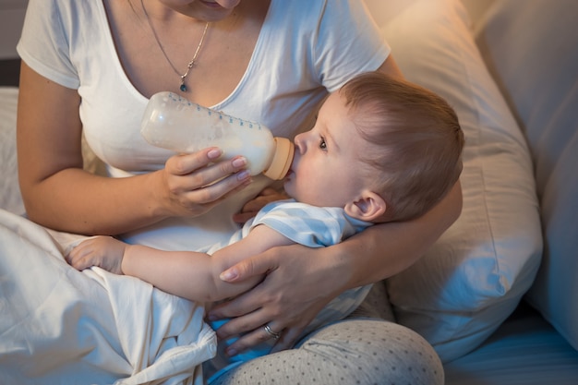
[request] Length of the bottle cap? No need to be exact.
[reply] 5 centimetres
